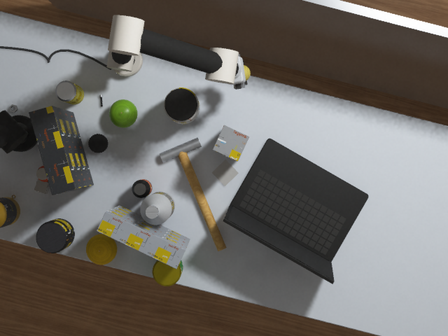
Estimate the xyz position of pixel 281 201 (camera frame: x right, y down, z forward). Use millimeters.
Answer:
(151, 90, 2392)

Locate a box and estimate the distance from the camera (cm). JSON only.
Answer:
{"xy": [61, 149], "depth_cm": 210.2}

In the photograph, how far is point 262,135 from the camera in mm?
2403

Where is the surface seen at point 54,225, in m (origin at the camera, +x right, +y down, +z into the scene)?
(-0.429, 0.146, 2.284)

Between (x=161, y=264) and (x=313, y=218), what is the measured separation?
42.2cm

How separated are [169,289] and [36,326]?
1.663ft

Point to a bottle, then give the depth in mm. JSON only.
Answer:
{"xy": [157, 208], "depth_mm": 2131}

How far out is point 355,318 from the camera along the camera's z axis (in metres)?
2.408

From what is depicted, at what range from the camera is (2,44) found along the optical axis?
240.1 cm

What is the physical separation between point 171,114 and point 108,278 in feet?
4.014

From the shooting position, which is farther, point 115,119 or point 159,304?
point 159,304

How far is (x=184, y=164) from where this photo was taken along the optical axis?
7.807 feet

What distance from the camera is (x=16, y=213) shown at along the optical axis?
236.1cm

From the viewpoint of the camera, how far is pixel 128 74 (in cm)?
236.8

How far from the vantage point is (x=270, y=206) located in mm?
2392

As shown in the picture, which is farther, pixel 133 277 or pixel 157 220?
pixel 133 277

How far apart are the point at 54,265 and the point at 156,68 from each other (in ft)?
3.939

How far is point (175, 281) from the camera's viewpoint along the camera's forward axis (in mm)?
2297
